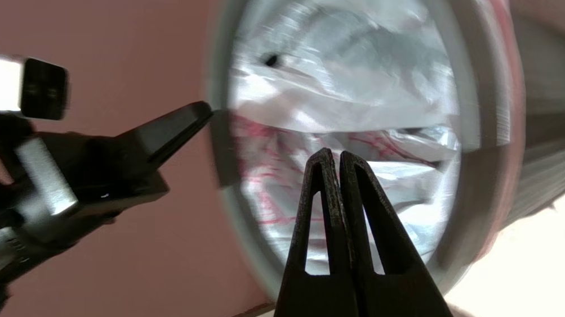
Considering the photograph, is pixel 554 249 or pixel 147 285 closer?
pixel 554 249

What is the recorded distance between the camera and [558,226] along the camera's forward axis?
0.335 meters

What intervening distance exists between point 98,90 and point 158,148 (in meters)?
0.379

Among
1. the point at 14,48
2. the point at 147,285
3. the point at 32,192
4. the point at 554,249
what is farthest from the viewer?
the point at 147,285

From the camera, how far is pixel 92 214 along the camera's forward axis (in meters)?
0.264

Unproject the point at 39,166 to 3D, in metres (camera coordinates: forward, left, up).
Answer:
(0.240, 0.155, -0.006)

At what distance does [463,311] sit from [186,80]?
0.567 metres

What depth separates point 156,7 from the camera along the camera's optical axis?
609 millimetres

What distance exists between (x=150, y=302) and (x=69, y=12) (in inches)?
19.94

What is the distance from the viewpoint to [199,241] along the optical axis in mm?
721

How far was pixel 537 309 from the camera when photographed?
36.0 cm

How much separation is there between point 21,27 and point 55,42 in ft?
0.129

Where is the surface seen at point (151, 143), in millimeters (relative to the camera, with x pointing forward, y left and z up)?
(275, 97, 11)

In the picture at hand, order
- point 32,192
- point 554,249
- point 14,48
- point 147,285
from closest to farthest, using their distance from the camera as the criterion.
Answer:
point 32,192 < point 554,249 < point 14,48 < point 147,285

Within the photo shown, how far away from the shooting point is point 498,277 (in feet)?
1.294

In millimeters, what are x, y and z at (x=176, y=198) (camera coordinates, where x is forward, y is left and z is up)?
(679, 195, -75)

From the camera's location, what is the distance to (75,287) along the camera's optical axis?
61.1 centimetres

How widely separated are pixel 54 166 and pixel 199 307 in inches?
23.22

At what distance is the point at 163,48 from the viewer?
2.051 ft

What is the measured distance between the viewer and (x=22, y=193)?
0.829 feet

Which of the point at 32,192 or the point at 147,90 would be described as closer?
the point at 32,192

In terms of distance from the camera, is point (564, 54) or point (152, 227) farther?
point (152, 227)

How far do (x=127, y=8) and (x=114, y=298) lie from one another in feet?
1.609
